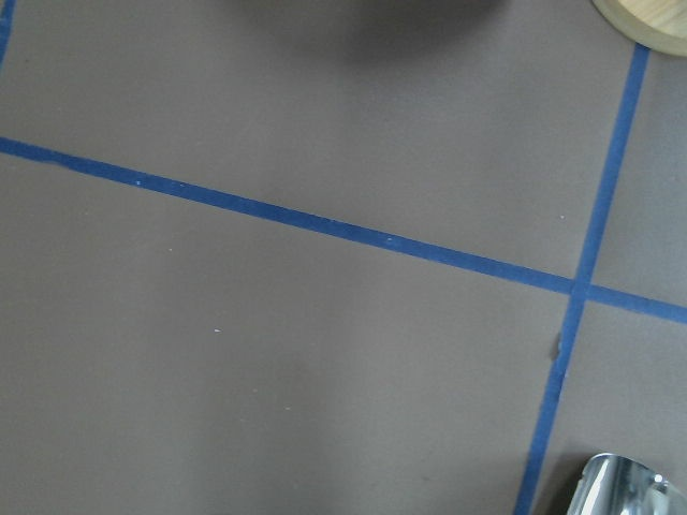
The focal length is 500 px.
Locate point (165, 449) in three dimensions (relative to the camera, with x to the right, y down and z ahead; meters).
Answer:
(-0.113, 0.122, 0.313)

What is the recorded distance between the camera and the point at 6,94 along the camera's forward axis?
1.042 feet

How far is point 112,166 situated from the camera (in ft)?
1.036

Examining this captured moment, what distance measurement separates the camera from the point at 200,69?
1.036ft

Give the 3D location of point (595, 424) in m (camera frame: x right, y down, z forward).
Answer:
(0.157, 0.105, 0.308)

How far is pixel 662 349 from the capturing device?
0.308 meters

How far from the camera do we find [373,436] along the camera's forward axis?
311 millimetres

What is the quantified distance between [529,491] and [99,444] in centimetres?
27.3

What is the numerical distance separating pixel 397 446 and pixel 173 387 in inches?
5.76

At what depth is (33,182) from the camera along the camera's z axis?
0.317 metres

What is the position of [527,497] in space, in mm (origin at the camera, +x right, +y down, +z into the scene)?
(115, 151, 308)

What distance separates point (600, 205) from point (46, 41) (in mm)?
368

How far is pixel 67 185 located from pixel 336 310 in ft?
0.623

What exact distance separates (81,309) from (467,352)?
24.6 cm

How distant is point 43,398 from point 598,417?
0.350m

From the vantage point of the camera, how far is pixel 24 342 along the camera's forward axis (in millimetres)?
316

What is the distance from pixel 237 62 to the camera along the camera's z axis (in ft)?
1.034

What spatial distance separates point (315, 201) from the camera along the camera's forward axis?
1.027 feet
